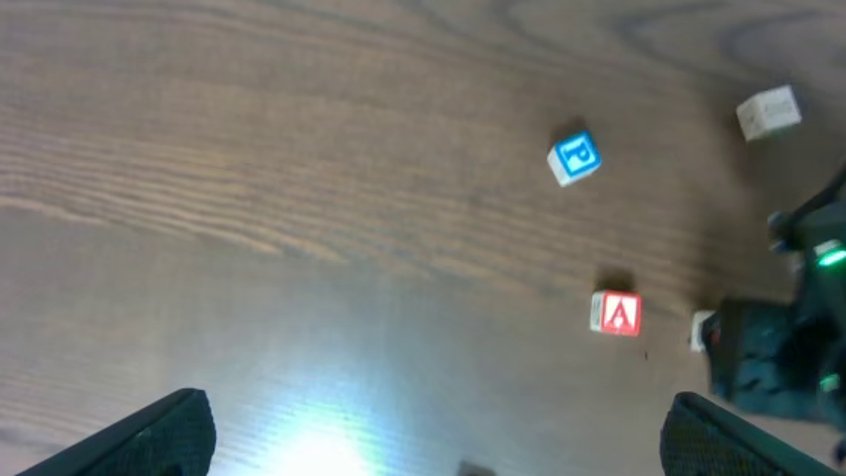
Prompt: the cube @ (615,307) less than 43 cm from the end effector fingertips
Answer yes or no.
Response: yes

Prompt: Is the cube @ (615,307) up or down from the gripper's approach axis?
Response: down

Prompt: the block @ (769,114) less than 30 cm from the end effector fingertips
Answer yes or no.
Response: no

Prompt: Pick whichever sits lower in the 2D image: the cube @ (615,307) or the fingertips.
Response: the fingertips

